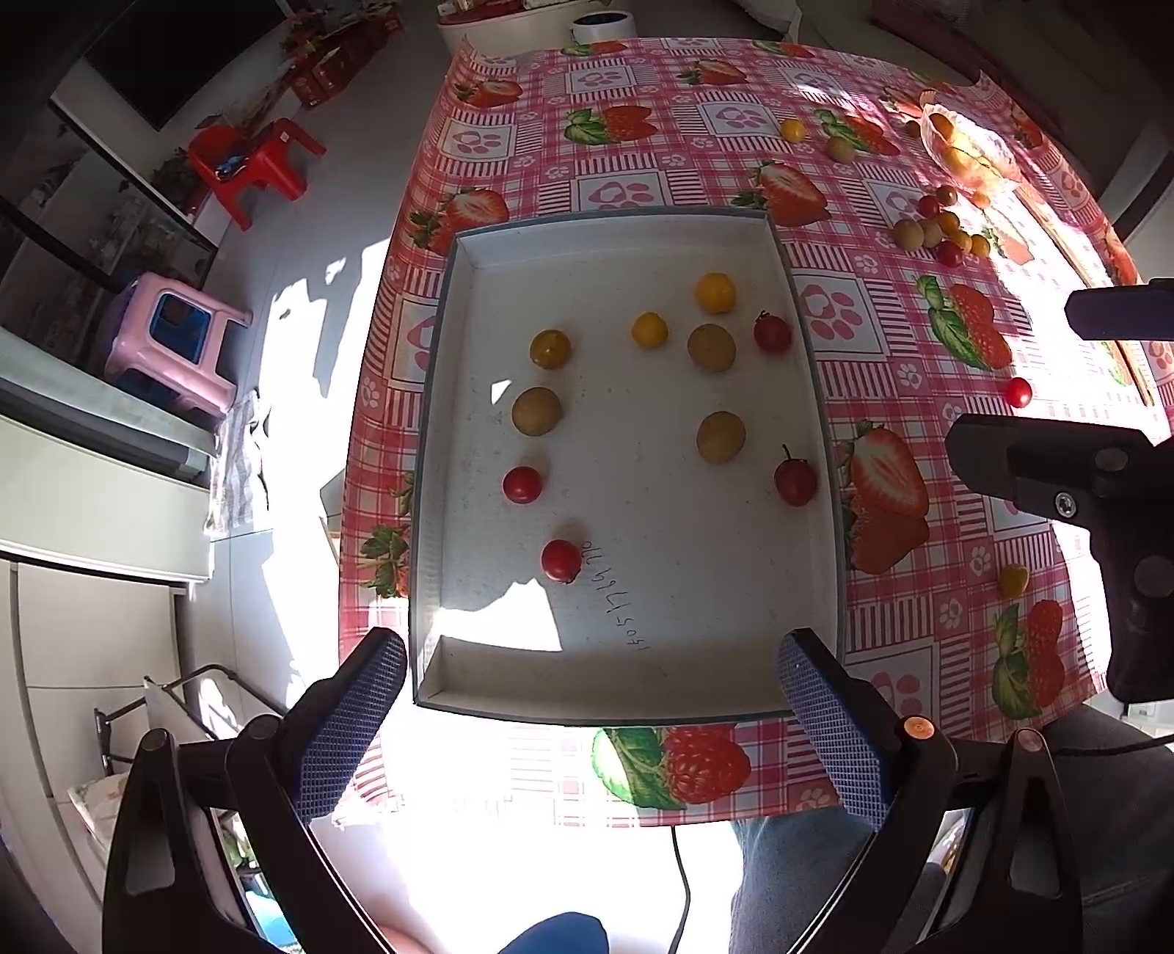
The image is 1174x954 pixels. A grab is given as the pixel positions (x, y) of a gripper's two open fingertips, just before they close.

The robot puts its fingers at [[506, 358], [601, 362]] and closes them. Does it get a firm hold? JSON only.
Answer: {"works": true}

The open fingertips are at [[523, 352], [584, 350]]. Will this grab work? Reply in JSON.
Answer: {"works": true}

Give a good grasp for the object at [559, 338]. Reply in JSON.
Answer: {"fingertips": [[517, 371], [589, 342]]}

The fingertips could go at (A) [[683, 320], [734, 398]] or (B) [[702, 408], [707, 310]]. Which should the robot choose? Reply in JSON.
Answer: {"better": "A", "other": "blocked"}

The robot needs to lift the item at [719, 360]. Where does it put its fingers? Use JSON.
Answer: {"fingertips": [[682, 313], [743, 402]]}

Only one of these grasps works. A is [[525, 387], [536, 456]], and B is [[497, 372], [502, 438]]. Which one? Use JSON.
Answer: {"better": "A", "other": "slips"}

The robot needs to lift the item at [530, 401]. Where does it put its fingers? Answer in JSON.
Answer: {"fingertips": [[503, 442], [578, 396]]}

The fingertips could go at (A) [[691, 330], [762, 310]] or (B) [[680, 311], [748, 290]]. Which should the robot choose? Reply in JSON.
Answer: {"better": "B", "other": "slips"}

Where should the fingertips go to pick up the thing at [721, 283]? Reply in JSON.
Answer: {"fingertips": [[681, 289], [748, 311]]}

